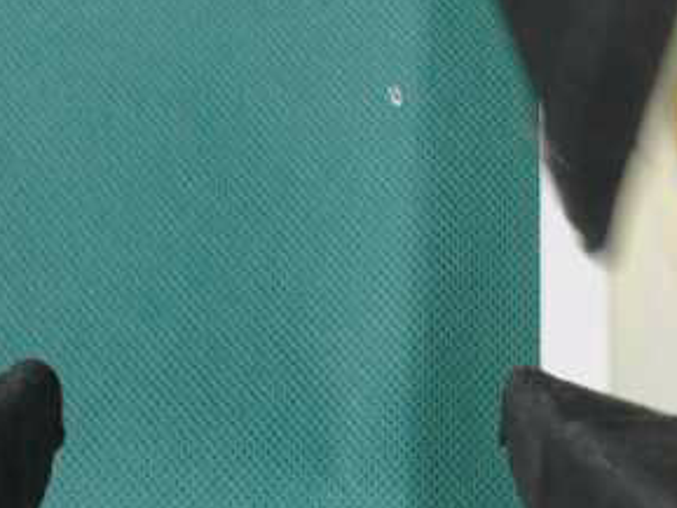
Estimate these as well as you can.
Between the surface at (233, 209) and the surface at (626, 492), the one lying at greater depth is the surface at (233, 209).
Seen from the camera, the cloth at pixel (279, 410) lies at a depth of 9.9 inches.
The distance of the surface at (626, 492) from the cloth at pixel (279, 410) is about 5.5 inches.
Judging by eye, the surface at (390, 244) is 10.3 inches from the camera.
The distance between the camera and the surface at (190, 471) comes out to 9.7 inches.
The real-world distance between the surface at (390, 244) and the surface at (160, 481) is approximately 2.2 inches.
The photo places the surface at (338, 228) at a depth of 10.3 inches.
From the surface at (233, 209) to the surface at (525, 207) it is 2.0 inches.
